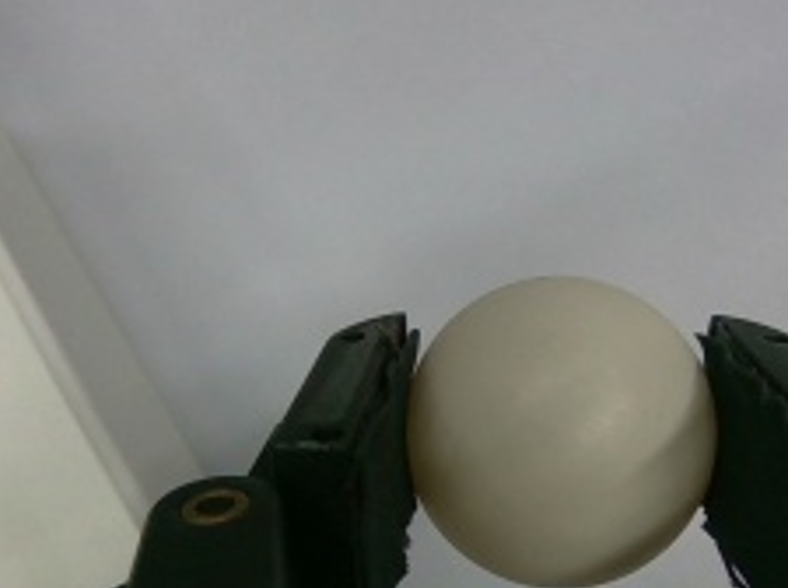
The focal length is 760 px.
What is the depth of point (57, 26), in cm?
25.7
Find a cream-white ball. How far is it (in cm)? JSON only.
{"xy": [562, 404], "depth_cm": 7.5}
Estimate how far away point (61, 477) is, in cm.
20.3
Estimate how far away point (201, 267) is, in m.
0.228
